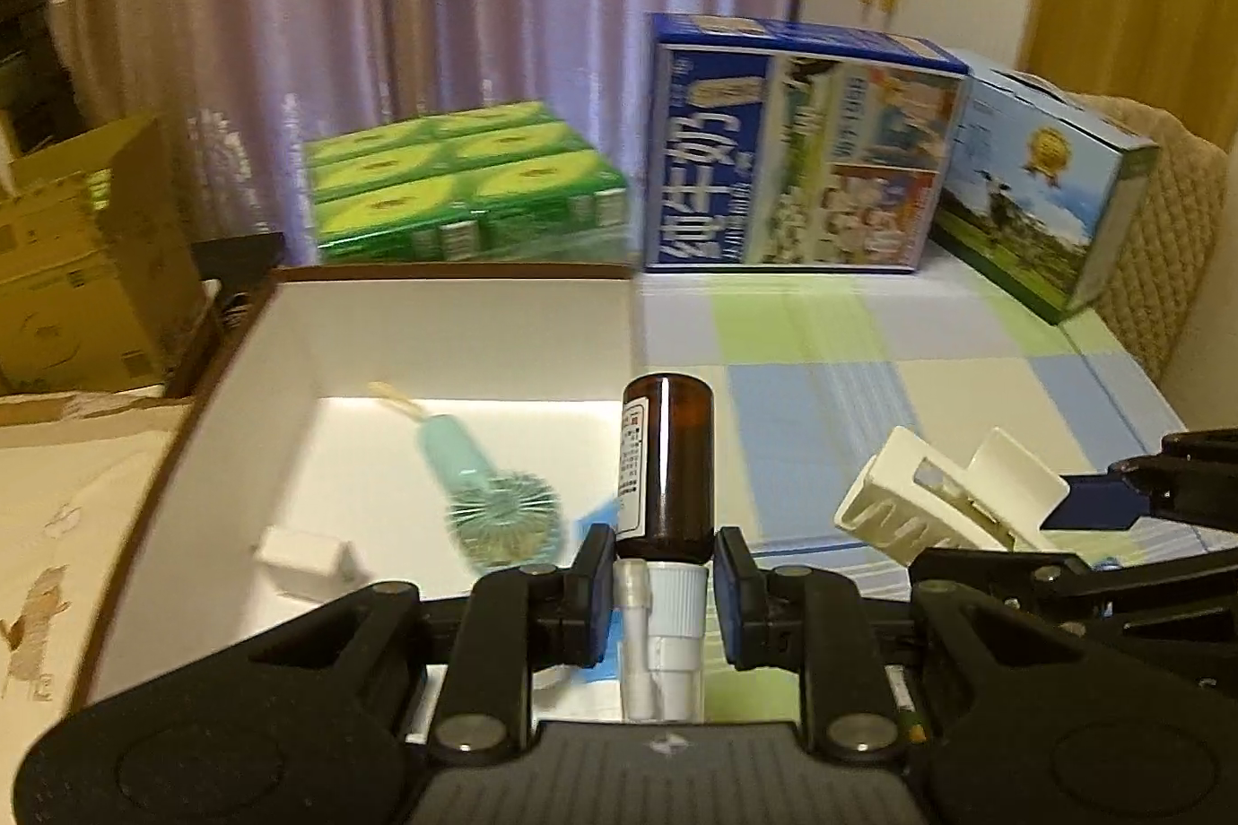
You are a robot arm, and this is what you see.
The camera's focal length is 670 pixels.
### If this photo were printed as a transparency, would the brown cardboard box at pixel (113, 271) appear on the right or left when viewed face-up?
left

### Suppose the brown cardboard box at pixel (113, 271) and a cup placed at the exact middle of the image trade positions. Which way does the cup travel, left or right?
left

